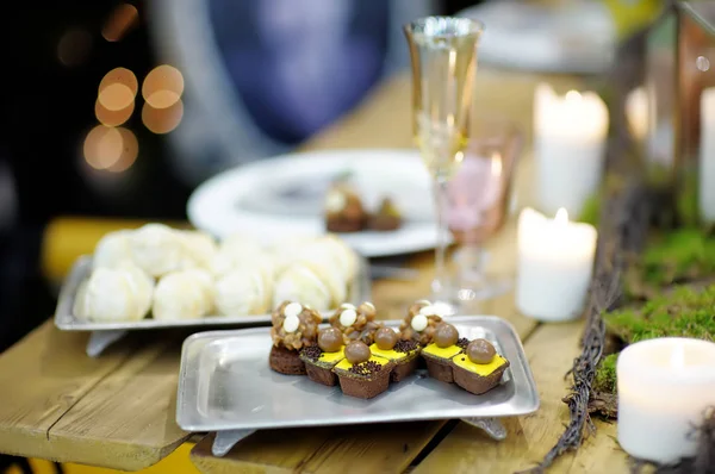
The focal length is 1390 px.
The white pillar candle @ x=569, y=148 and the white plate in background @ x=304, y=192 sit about 0.28 m from each other.
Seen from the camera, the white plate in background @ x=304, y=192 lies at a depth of 1.44 m.
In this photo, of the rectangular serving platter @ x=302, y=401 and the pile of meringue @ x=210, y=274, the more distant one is the pile of meringue.
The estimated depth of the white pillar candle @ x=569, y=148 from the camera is 1.38 m.
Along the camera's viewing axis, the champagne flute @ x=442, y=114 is 1.15 m out.
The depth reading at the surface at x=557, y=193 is 1.40 m.
